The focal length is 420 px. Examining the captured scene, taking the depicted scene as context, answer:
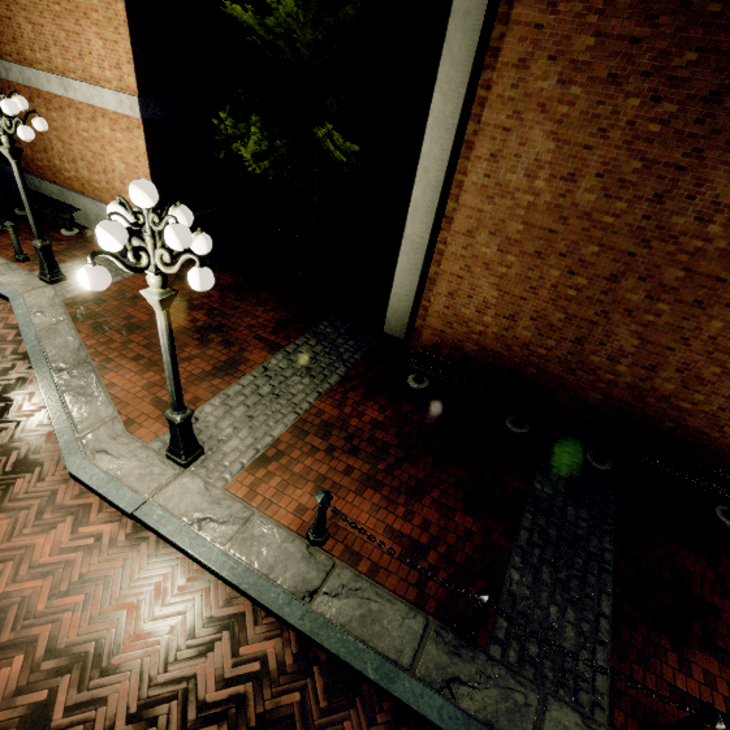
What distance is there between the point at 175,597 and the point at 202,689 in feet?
3.23

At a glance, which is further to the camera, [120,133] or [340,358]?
[120,133]

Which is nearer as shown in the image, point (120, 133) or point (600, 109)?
point (600, 109)

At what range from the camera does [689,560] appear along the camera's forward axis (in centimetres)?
586

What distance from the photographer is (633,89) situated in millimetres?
5406

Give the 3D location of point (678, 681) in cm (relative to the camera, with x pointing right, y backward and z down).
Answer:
(348, -454, 352)

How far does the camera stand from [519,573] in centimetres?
527

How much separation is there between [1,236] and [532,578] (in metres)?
13.9

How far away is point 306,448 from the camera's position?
6429mm

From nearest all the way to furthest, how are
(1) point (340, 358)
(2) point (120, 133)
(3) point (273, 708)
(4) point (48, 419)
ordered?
(3) point (273, 708) → (4) point (48, 419) → (1) point (340, 358) → (2) point (120, 133)

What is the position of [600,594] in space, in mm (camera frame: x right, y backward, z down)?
(2983, -5210, 2915)

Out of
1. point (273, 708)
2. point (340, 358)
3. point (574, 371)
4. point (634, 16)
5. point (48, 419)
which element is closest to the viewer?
point (273, 708)

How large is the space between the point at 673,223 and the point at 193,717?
807 cm

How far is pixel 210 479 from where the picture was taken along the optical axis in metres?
5.67

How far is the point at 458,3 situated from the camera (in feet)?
21.1

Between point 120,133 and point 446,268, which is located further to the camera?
point 120,133

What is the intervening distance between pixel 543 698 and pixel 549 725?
22cm

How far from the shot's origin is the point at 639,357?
22.2 feet

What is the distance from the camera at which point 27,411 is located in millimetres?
6306

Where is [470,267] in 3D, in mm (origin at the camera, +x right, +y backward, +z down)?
(1840, -7393, -1693)

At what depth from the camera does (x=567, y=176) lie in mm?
6135

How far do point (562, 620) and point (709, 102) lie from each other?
642 cm

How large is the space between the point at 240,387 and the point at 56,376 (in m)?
2.94
